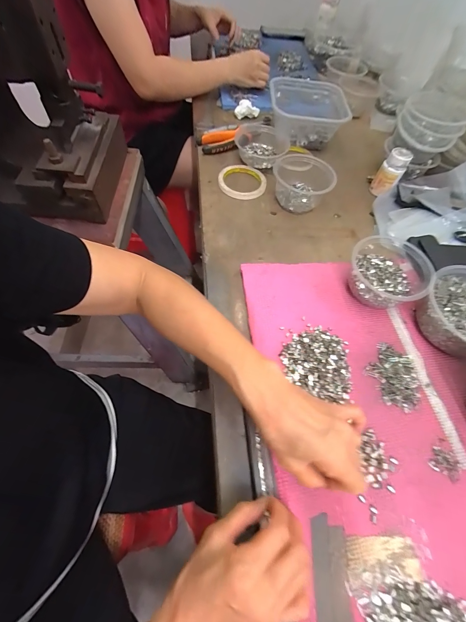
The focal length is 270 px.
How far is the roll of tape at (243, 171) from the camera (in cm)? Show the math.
Opposite edges: (217, 182), (266, 182)
Physical span: about 10.0 cm
Span in pixels = 266 - 217 = 49 px
Distance = focal length * physical span / span in pixels = 270 * 10.0 / 49 = 55.1 cm
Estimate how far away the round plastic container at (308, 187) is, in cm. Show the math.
Opposite edges: (275, 182), (336, 182)
Physical span: about 12.1 cm
Span in pixels = 336 - 275 = 61 px
Distance = focal length * physical span / span in pixels = 270 * 12.1 / 61 = 53.6 cm
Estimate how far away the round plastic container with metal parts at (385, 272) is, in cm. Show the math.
Opposite edges: (348, 272), (433, 272)
Physical span: about 13.1 cm
Span in pixels = 433 - 348 = 85 px
Distance = focal length * physical span / span in pixels = 270 * 13.1 / 85 = 41.6 cm
